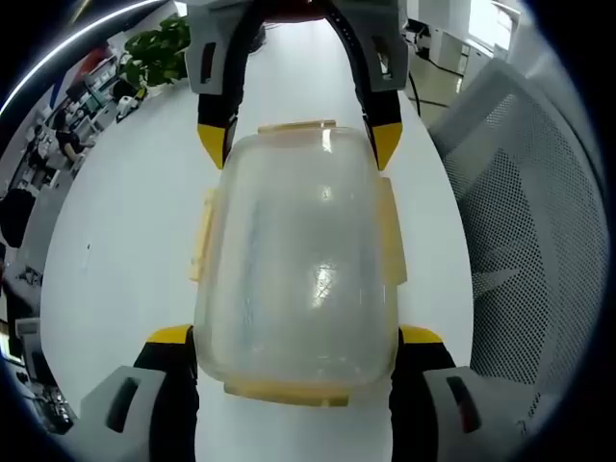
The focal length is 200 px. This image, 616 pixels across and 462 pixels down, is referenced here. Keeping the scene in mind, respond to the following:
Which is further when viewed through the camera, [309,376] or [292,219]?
[292,219]

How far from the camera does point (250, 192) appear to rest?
0.127 meters

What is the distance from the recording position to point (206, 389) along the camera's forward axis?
13.6cm

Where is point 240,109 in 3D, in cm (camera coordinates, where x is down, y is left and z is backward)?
(-21.5, 11.1, -29.5)

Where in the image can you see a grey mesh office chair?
(520,241)

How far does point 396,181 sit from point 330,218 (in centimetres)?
12.3

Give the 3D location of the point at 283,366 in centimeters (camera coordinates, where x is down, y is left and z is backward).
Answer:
(6.4, 1.0, -8.4)

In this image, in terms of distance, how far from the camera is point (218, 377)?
0.273 feet

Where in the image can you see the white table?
(125, 221)

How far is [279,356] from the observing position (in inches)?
3.39

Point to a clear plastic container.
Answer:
[294,260]

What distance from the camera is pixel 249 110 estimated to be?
0.942ft

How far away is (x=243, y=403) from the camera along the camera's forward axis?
128 millimetres

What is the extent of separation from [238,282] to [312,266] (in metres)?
0.041

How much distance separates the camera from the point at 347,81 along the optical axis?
293 mm

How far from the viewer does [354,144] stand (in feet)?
0.448

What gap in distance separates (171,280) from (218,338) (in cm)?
13.6

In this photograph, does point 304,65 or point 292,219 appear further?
point 304,65

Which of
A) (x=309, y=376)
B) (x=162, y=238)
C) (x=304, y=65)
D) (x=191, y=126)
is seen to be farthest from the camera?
(x=304, y=65)

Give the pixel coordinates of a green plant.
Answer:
(159, 53)

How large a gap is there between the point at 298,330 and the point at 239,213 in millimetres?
77
